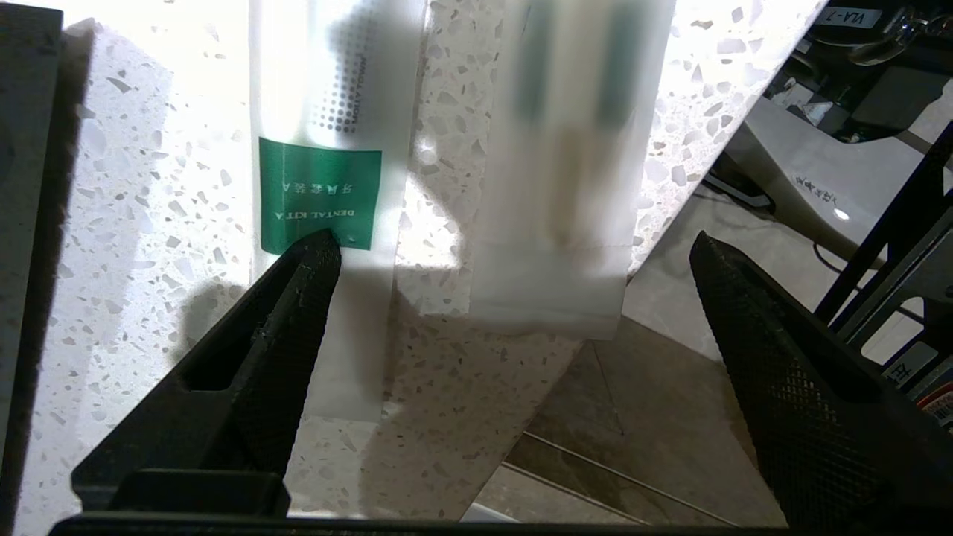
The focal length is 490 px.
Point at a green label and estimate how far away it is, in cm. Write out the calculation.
Location: (319, 181)
Edges: (261, 196), (377, 196)
Size in the image = 377 - 261 = 116 px
True size ≈ 2.7 cm
Distance = focal length * true size / size in the image = 490 * 2.7 / 116 = 11.4 cm
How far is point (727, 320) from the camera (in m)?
0.10
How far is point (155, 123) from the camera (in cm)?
12.2
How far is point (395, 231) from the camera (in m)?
0.12
